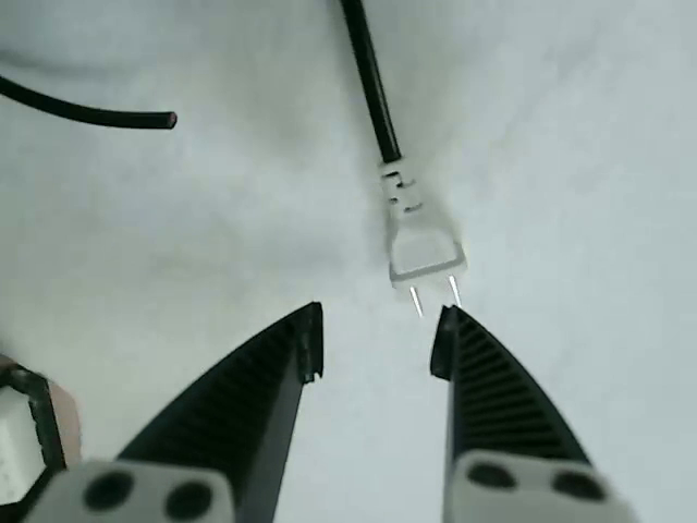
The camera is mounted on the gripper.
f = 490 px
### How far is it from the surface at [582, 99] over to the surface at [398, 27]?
~5.4 cm.

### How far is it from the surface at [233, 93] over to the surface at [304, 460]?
~14.7 cm.

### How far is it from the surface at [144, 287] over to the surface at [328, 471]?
~10.8 cm.

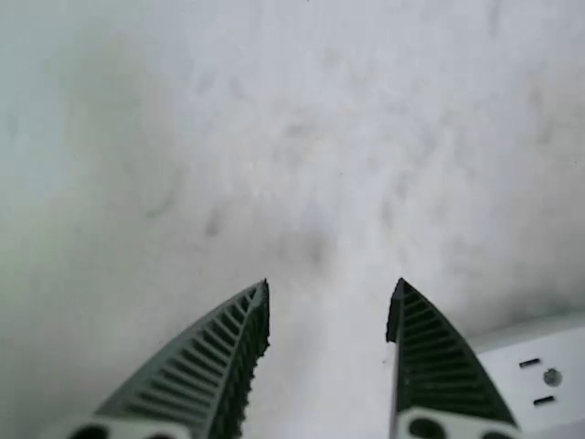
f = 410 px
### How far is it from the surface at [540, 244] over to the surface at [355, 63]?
~8.9 cm.

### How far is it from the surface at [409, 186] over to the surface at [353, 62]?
~4.9 cm.

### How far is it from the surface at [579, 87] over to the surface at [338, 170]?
~8.5 cm.

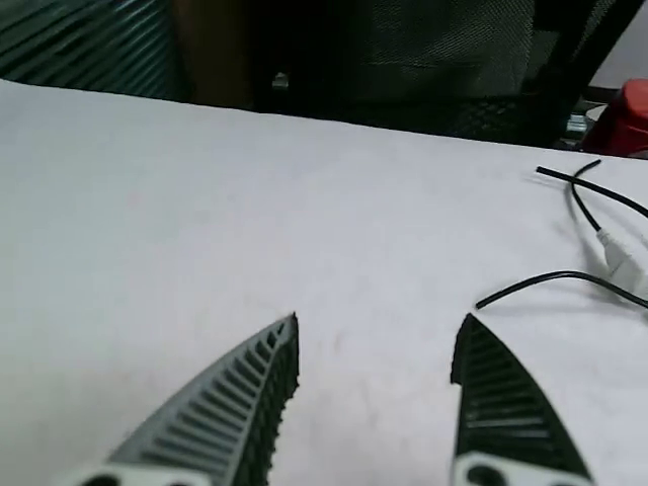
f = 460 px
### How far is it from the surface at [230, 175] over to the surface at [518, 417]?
~27.2 cm.

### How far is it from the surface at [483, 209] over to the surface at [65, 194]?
~28.6 cm.

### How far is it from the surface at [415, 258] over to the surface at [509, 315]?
~6.2 cm.

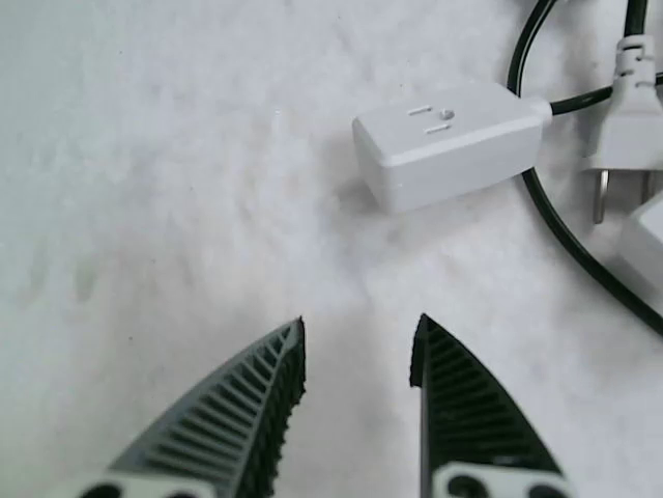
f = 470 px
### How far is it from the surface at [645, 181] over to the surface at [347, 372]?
~9.6 cm.

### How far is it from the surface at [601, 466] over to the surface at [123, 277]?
~14.8 cm.

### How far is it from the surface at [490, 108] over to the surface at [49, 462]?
~17.0 cm.

